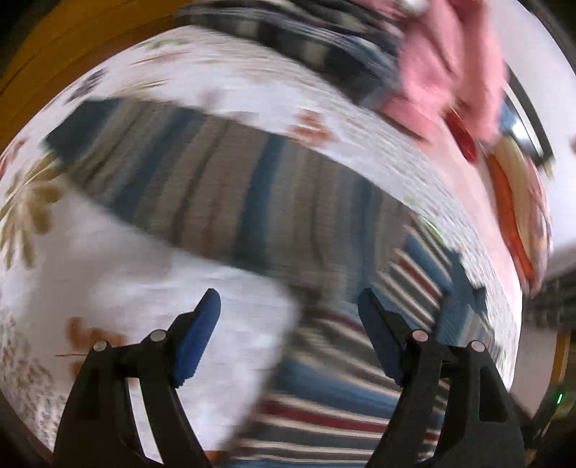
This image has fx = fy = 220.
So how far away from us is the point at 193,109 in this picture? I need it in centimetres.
Roughly 21.3 cm from the viewpoint.
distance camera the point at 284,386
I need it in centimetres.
Roughly 15.9 cm.
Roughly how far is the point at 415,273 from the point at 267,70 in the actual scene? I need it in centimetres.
Best guess: 37.3 cm.
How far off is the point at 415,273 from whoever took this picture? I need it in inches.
It's 10.2 in away.
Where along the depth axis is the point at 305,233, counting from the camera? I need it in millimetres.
Depth: 211 mm.
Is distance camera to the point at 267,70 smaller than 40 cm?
Yes.
